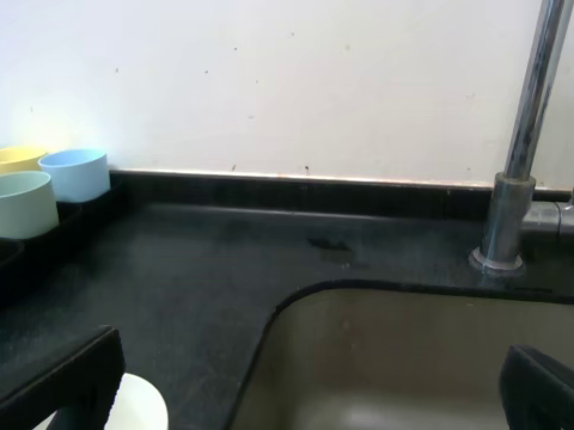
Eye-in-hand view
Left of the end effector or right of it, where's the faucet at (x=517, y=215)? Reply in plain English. In the photo, the faucet at (x=517, y=215) is found to the right of the gripper.
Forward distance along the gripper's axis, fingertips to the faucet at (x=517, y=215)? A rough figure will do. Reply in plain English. Measured along the approach axis, the fingertips are short of the faucet at (x=517, y=215) by 11 in.
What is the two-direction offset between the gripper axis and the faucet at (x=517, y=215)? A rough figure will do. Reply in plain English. The sideways and vertical offset from the gripper's axis to the faucet at (x=517, y=215) is 8 in to the right and 4 in down.
